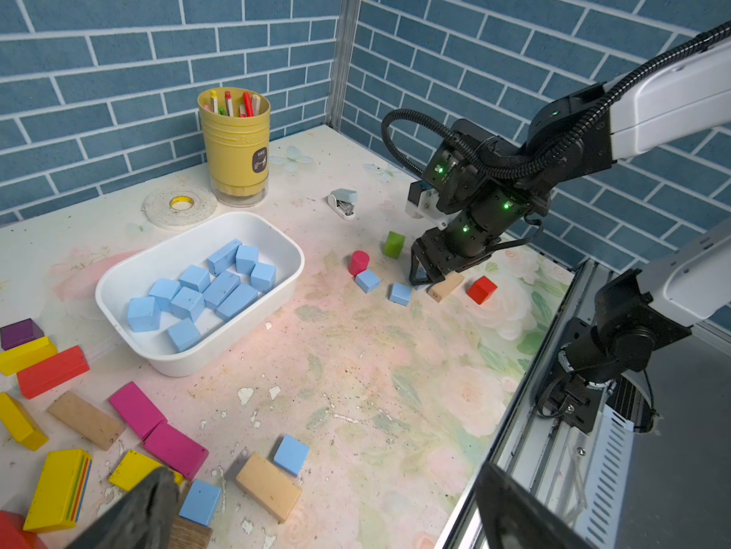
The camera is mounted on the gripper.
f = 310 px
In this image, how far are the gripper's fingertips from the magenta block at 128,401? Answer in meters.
0.326 m

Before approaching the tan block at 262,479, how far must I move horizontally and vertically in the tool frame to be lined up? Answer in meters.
left by 0.059 m and down by 0.194 m

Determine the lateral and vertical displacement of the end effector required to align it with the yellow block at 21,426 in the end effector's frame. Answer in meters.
left by 0.292 m and down by 0.151 m

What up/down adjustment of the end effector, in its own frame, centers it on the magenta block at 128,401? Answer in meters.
down by 0.160 m

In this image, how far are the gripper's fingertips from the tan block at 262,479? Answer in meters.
0.239 m

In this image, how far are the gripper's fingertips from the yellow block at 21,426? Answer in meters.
0.361 m

